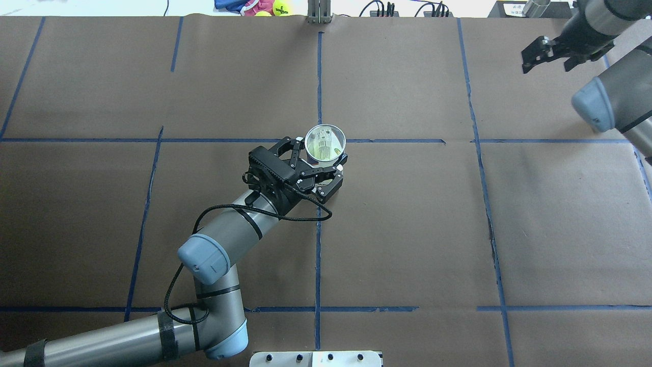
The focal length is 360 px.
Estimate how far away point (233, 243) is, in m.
0.535
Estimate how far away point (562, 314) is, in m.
0.758
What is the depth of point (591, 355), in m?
0.732
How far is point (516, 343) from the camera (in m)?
0.736
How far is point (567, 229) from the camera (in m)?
0.823
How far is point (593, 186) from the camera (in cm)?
85.7
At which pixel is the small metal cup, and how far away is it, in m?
(533, 8), 1.072 m
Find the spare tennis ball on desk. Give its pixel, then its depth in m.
(279, 7), 1.122 m
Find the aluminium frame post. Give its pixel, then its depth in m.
(319, 12), 0.992 m
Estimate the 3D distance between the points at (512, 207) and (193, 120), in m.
0.814
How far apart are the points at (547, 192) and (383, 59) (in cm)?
53.8
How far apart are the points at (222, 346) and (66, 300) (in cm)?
41.6
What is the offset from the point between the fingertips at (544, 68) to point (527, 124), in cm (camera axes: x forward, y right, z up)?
16.5, 5.6, -9.2
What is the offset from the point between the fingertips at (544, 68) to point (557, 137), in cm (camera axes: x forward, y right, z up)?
14.7, 12.2, -12.7
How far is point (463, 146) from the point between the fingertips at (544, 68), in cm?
23.7
